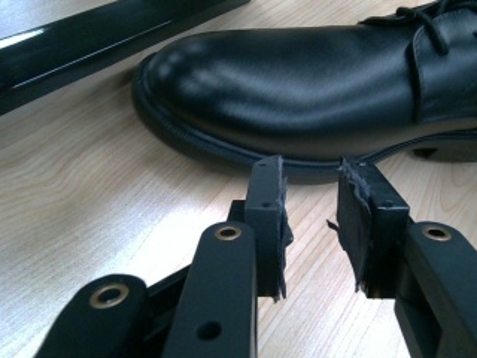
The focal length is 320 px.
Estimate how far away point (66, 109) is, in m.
0.166
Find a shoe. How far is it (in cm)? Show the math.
Pixel: (413, 79)
Endpoints: (360, 23), (375, 160)
Size in pixels = sqrt((375 - 360)**2 + (160 - 23)**2) = 138 px
Physical size ~ 7.9 cm
Depth = focal length * physical size / size in pixels = 320 * 7.9 / 138 = 18.3 cm
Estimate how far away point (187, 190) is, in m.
0.172
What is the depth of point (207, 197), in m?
0.174
